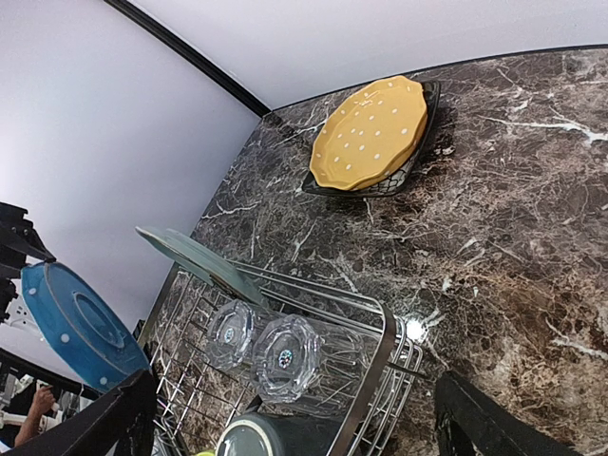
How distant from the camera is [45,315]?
0.708 ft

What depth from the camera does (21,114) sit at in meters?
0.589

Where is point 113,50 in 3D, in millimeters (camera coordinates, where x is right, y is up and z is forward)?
(-494, 484, 699)

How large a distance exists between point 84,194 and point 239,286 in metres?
0.654

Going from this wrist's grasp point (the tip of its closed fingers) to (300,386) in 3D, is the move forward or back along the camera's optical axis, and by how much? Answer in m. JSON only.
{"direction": "forward", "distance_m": 0.100}

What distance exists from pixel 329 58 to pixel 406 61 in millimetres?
170

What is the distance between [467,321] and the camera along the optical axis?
24.0 cm

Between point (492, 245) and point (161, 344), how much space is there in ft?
2.173

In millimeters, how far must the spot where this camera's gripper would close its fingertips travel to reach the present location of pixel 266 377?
139

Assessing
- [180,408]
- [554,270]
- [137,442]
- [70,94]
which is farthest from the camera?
[70,94]

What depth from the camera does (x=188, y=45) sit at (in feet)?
2.590

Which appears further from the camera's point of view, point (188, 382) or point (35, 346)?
point (35, 346)

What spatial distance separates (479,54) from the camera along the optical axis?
0.393 meters

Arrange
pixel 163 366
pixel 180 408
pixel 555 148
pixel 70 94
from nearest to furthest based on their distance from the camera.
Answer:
pixel 555 148 < pixel 180 408 < pixel 163 366 < pixel 70 94

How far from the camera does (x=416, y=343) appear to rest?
0.266 metres

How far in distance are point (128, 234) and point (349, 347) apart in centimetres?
76.0

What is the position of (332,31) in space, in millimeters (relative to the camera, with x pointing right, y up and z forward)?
(69, 362, 521)

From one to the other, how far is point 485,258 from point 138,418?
281 mm

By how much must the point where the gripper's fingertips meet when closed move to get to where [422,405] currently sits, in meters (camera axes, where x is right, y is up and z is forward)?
(0.105, -0.095, 0.136)

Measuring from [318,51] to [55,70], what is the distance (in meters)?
0.676

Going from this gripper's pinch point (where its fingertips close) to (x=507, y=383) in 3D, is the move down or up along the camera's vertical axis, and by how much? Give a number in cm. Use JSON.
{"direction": "down", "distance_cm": 6.4}

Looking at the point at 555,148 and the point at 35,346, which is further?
the point at 35,346

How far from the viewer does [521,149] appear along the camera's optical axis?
27.1cm

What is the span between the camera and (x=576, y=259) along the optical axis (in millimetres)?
189

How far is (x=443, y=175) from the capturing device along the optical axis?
1.104 ft

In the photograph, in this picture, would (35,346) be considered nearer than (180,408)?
No

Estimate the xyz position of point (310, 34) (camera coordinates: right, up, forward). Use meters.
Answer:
(0.029, 0.378, 0.558)
